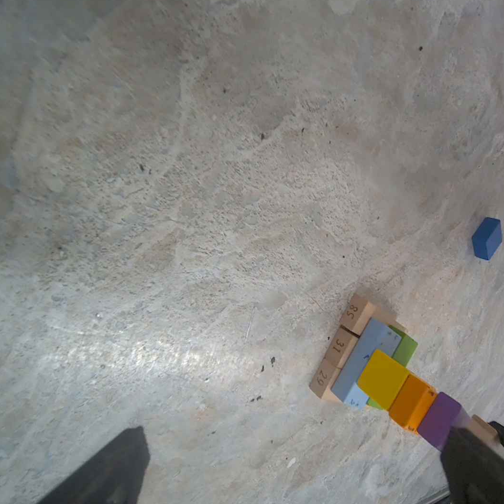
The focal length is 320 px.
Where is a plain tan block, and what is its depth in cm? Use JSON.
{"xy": [342, 344], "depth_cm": 23.9}
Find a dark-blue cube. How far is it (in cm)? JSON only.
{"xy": [489, 235], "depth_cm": 32.7}
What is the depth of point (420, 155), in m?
0.244
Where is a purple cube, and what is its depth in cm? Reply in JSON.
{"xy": [444, 410], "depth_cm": 20.2}
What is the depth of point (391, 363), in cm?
21.8
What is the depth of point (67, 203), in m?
0.123
